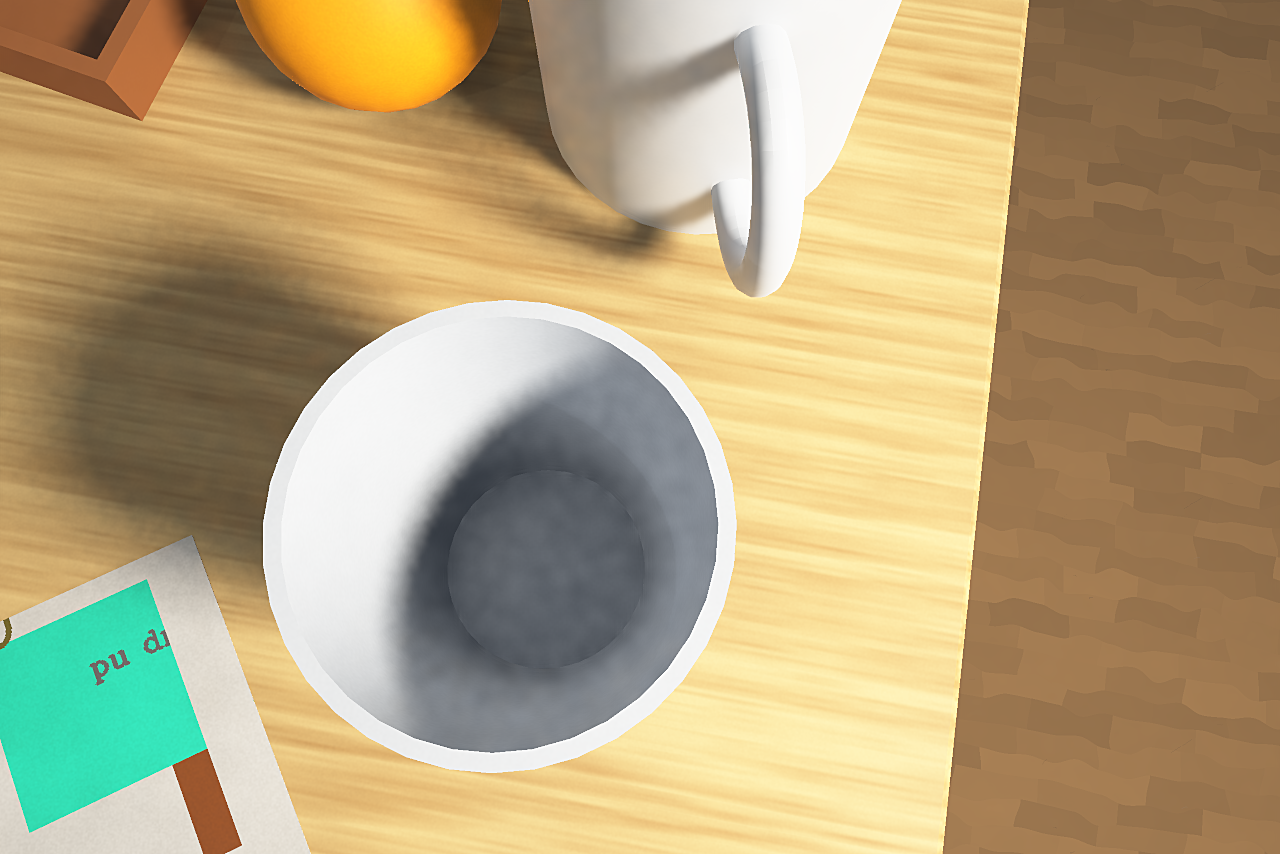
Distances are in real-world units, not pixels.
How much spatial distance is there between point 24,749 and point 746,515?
0.183m

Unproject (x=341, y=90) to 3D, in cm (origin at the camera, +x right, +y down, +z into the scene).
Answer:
(-7.3, -8.3, 24.0)

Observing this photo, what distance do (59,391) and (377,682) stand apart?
0.147 m

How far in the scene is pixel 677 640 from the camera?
0.536ft

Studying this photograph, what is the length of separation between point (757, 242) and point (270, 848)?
0.178m

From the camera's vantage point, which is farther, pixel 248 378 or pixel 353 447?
pixel 248 378

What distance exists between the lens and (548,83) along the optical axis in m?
0.239

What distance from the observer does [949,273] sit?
0.262m

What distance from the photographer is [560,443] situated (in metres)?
0.226

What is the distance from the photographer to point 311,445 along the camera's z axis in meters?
0.166

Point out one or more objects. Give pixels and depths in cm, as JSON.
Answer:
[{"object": "cup", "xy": [499, 536], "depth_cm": 24.2}]

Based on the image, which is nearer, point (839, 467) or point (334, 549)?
point (334, 549)

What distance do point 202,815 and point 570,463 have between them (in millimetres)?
120

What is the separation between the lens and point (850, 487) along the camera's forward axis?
24.9cm

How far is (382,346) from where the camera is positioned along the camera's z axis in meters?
0.167

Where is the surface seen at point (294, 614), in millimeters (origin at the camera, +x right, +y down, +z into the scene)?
(-56, 30, 157)

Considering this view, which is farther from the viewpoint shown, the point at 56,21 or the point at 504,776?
the point at 56,21

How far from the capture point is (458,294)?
260mm
